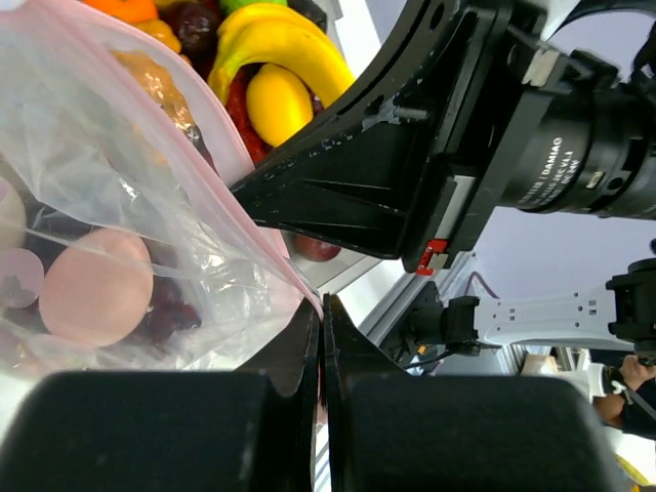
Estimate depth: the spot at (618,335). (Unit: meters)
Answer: I'd estimate 0.405 meters.
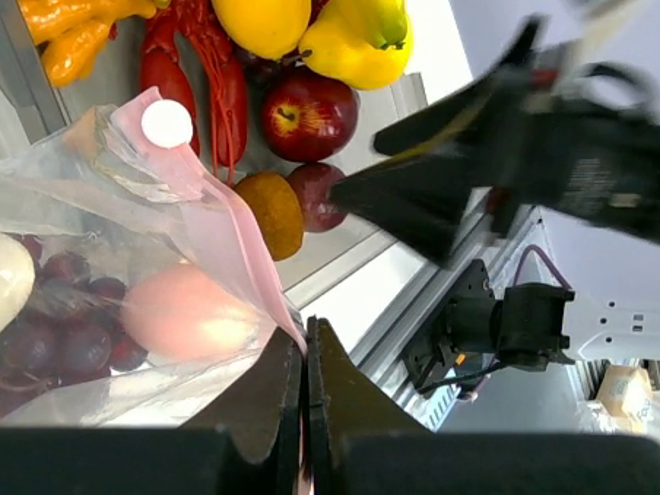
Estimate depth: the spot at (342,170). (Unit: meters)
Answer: I'd estimate 0.524 meters.
